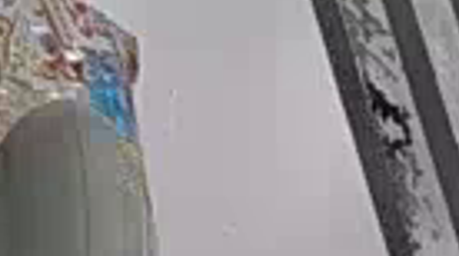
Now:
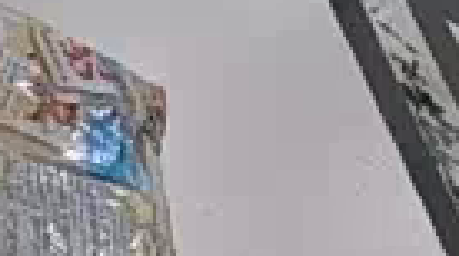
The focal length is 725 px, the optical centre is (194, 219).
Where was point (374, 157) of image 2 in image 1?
[318, 91]
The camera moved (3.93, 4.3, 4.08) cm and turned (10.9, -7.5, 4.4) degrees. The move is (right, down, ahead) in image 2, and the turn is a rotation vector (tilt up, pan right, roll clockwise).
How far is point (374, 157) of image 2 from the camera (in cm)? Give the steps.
Same point in image 1: (318, 91)
Lens distortion: small
With the camera's turn undone = (318, 91) rotated by (-10.9, 7.5, -4.4) degrees = (411, 216)
Shift in y = 216 - 157 = 59 px
Pixels from centre = 216 - 219 = -3 px
Depth = (focal length * move down - pixels from centre * move ahead) / shift = (725 * 4.3 - (-3) * 4.08) / 59 = (3117.5 - (-12.24)) / 59 = 3129.74 / 59 = 53.0 cm
